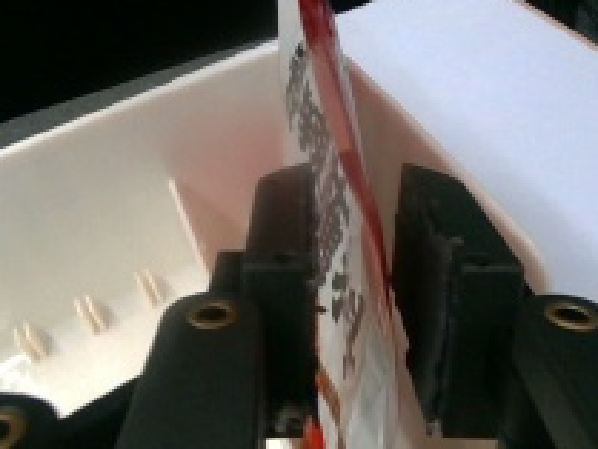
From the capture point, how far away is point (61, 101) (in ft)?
4.011

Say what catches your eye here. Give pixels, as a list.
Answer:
- red packet (333, 135)

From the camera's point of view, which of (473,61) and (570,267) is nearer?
(570,267)

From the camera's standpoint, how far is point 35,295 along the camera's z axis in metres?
0.236

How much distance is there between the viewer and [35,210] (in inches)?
8.41

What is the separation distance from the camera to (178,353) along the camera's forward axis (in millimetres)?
67

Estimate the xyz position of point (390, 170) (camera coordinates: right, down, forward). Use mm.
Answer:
(30, -18, 202)

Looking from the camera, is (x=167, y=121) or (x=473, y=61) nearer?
(x=167, y=121)

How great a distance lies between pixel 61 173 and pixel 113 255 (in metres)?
0.044

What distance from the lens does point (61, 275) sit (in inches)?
9.27

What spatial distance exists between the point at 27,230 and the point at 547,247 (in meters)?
0.200

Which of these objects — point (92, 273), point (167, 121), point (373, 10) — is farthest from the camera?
point (373, 10)

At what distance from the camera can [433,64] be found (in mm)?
344

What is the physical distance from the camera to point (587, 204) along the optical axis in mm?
267

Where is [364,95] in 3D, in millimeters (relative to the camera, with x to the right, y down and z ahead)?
(22, -42, 203)

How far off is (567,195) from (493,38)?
0.124m

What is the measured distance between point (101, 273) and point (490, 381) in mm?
191

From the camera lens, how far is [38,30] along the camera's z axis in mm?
1086
